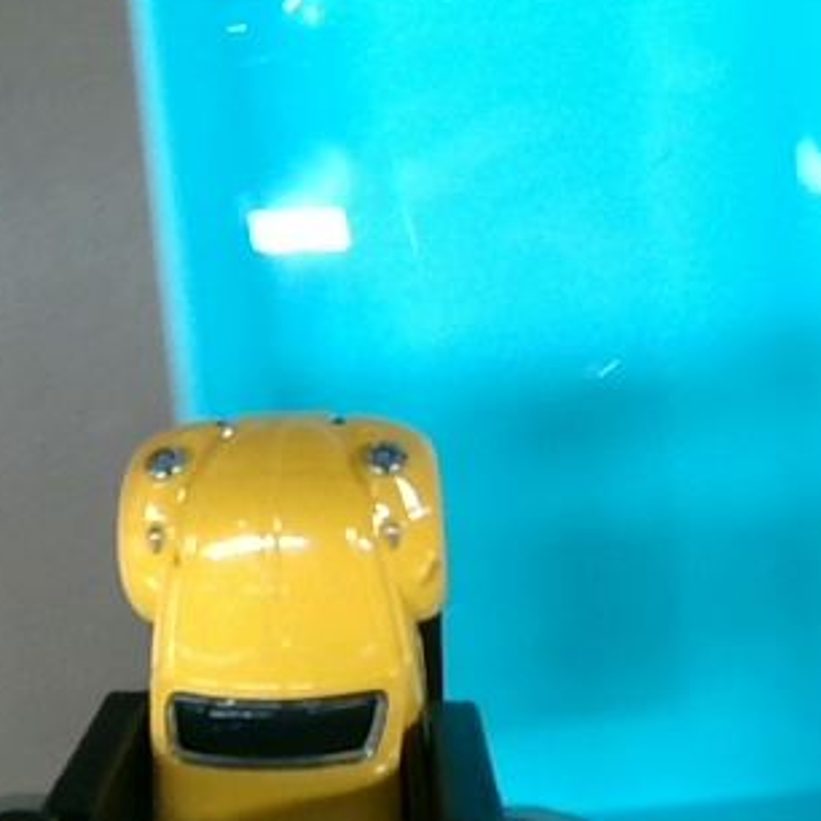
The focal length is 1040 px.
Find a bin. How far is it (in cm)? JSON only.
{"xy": [167, 229], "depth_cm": 23.9}
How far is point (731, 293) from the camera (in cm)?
34.0
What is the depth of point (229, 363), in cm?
28.4
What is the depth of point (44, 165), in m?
0.34
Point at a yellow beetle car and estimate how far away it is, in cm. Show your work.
Pixel: (277, 709)
Edge pixels: (152, 726), (418, 719)
Size in pixels = √((418 − 152)² + (726 − 719)²) = 266 px
True size ≈ 3.6 cm
Distance from the camera = focal length × true size ÷ size in pixels = 1040 × 3.6 ÷ 266 = 14.1 cm
